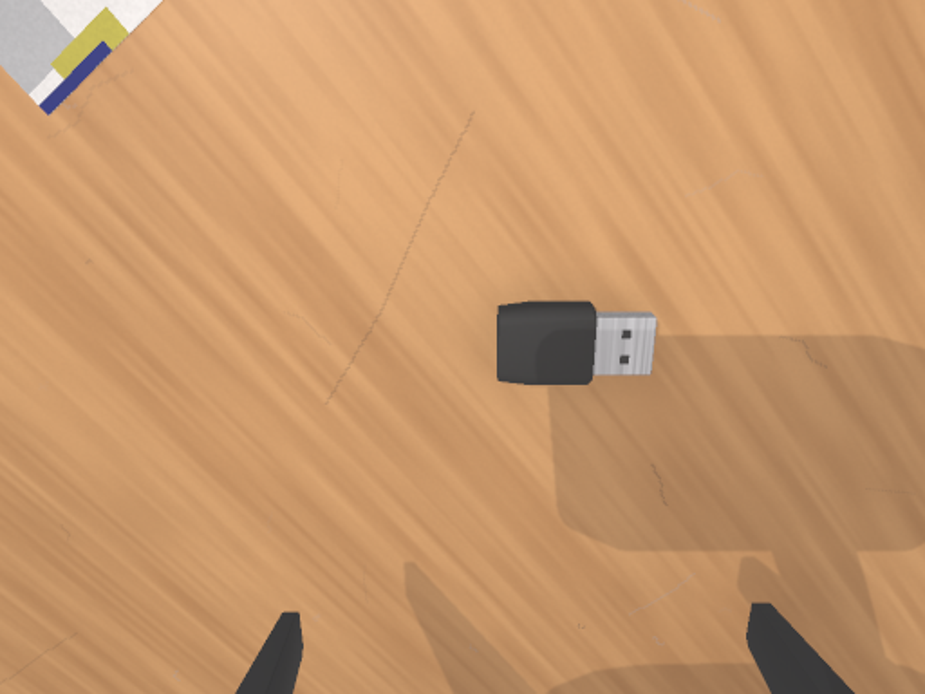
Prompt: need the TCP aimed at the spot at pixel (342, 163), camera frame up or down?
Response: up

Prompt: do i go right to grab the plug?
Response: yes

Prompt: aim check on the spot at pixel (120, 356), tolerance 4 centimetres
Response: no

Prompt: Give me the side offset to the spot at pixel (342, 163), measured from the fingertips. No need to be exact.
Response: 3 centimetres to the left

